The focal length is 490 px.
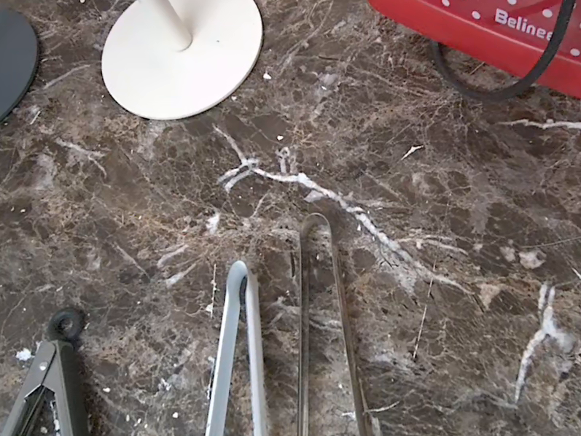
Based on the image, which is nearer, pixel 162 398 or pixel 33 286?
pixel 162 398

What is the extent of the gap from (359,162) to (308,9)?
5.88 inches

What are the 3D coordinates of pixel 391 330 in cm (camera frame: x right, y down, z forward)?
(6.7, 6.7, 30.7)

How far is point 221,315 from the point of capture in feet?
1.124

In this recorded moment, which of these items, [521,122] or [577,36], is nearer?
[577,36]

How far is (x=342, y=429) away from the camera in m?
0.295

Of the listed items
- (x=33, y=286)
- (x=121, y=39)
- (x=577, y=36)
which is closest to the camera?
(x=577, y=36)

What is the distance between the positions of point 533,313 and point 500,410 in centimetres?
5.9

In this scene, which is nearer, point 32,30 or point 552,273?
point 552,273

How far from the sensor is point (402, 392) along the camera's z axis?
0.292m

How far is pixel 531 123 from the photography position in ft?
1.081

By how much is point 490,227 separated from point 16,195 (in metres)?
0.360

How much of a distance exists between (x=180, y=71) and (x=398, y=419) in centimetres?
30.4

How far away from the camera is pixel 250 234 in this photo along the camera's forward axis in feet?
1.175

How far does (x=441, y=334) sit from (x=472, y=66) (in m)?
0.194

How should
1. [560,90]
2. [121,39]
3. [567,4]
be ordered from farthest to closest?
1. [121,39]
2. [560,90]
3. [567,4]

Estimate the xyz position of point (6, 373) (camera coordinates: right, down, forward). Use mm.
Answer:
(-184, 97, 371)

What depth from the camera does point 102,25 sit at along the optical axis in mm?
471

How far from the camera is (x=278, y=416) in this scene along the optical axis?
1.012 ft

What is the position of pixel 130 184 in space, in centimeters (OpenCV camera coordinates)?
(-11.7, -2.5, 40.1)

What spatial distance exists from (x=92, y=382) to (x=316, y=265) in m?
0.162

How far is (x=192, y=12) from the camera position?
0.445 metres

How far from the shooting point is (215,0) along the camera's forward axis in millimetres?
444
